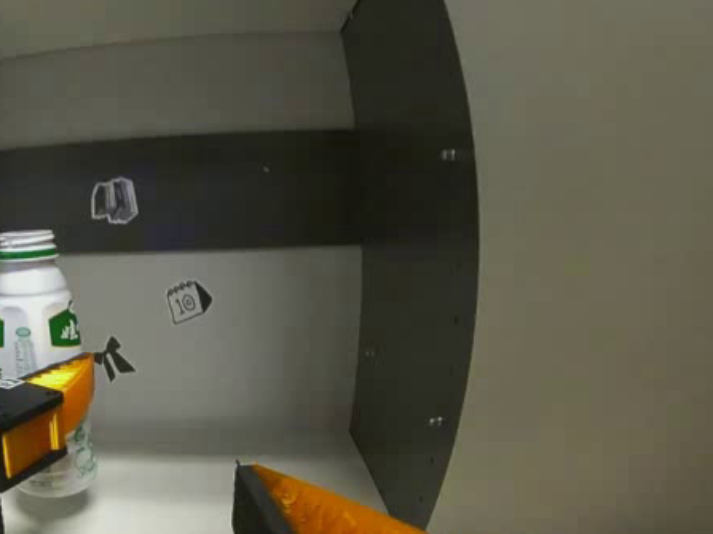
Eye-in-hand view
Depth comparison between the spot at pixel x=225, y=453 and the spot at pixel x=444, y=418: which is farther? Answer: spot at pixel x=225, y=453
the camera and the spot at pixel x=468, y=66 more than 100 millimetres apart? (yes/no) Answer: Yes
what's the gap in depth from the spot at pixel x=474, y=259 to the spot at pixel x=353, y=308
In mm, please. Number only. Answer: 236
